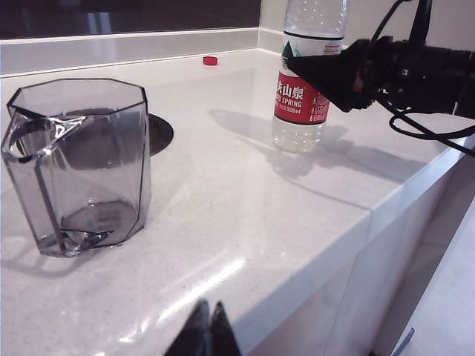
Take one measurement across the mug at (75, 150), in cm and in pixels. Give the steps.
Actual span ≈ 11.9 cm
Endpoints: (71, 79), (83, 251)
Span in the image = sqrt((83 - 71)^2 + (251 - 79)^2) = 172 px
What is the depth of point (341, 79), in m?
0.316
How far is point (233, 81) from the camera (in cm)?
63.9
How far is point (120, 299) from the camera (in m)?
0.205
